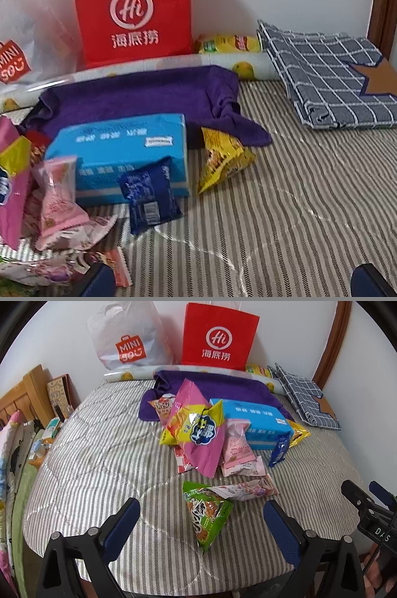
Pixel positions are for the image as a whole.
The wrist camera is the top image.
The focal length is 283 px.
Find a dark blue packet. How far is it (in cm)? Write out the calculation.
Position in the image: (149, 197)
Edges: (126, 202), (172, 190)
Span in the image = √((172 − 126)² + (202 − 190)²) = 48 px
True span ≈ 4.2 cm
Distance = focal length × true span ÷ span in the image = 283 × 4.2 ÷ 48 = 24.8 cm
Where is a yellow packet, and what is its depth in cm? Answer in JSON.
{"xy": [222, 153], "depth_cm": 27.4}
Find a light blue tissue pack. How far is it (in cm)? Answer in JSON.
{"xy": [129, 151], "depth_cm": 25.2}
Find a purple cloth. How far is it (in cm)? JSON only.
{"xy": [147, 96], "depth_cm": 45.8}
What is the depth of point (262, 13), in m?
0.570
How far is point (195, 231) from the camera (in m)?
0.258
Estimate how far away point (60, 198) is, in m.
0.221
